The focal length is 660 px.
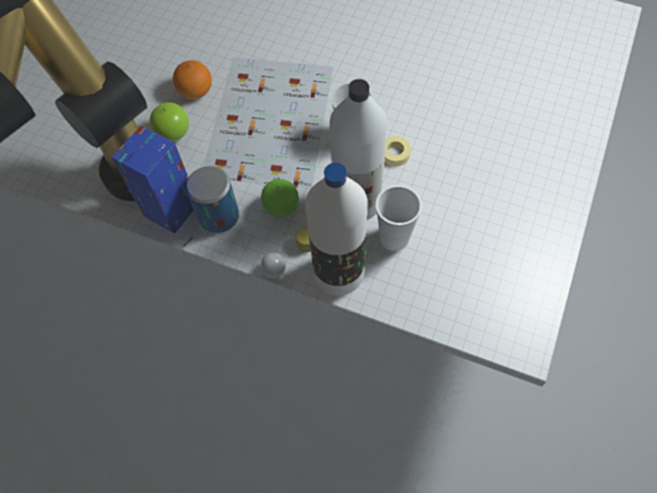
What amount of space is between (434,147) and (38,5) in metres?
0.702

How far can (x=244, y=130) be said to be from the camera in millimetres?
1288

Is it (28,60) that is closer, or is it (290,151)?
(290,151)

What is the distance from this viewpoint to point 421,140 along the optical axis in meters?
1.266

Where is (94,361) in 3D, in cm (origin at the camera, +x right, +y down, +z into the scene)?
(-68.6, 33.7, 196.2)

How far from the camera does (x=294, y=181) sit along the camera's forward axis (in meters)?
1.231

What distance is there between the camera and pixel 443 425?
6.052 feet

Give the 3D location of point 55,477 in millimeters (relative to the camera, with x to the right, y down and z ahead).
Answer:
(-739, 626, 1816)

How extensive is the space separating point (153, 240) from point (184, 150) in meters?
0.196

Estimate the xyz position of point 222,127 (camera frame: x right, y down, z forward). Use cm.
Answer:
(-20.6, -23.1, 129.2)

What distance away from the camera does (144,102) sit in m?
1.072

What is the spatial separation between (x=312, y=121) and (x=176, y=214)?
328mm

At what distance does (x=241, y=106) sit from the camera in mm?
1315

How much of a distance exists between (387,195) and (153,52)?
630 millimetres

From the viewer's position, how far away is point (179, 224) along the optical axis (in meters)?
1.185

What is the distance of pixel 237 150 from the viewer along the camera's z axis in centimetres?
126.7

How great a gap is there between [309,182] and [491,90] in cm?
41.9

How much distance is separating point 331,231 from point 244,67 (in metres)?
0.585

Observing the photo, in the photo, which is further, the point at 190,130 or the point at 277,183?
the point at 190,130

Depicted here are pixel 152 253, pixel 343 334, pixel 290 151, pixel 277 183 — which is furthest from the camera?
pixel 152 253

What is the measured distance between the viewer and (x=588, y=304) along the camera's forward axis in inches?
78.53

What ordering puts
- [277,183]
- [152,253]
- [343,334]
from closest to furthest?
[277,183] < [343,334] < [152,253]
